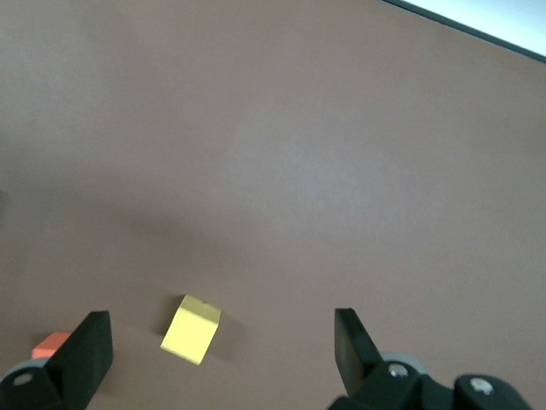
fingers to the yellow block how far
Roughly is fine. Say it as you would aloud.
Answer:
Three hundred eighty-six millimetres
